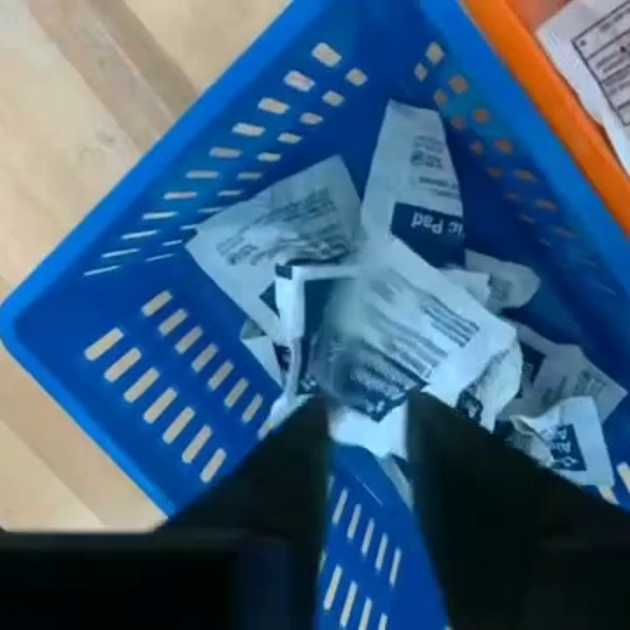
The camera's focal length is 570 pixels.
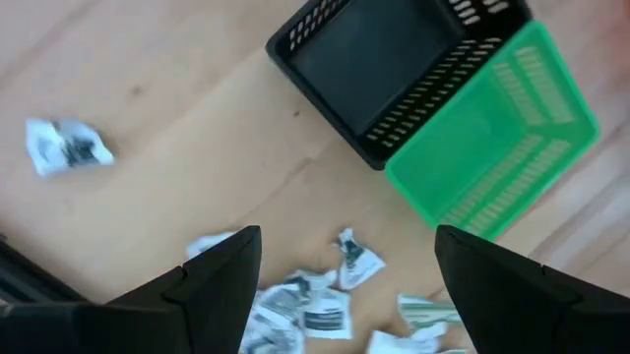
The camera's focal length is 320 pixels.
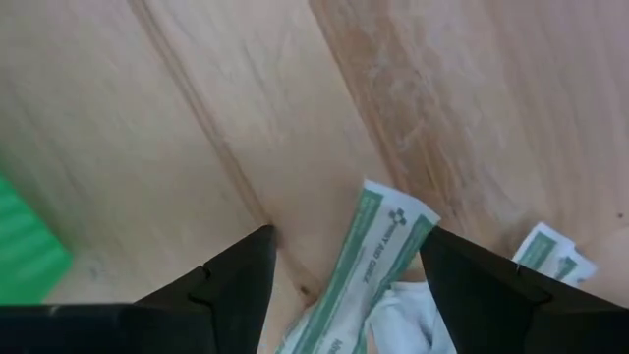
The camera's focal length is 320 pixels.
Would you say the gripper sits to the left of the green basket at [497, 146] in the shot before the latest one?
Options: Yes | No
Yes
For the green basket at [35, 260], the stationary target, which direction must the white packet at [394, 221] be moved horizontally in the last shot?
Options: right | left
left
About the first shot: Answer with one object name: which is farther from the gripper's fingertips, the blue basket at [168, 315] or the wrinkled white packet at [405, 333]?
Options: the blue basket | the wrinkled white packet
the blue basket
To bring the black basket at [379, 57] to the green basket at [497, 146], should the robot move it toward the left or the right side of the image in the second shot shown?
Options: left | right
right
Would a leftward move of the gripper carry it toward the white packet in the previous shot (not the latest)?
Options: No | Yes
Yes
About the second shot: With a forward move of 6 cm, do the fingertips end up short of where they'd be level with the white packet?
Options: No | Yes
Yes
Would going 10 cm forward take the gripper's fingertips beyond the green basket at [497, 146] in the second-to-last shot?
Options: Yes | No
No
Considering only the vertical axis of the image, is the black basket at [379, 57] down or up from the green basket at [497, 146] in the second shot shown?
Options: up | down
up
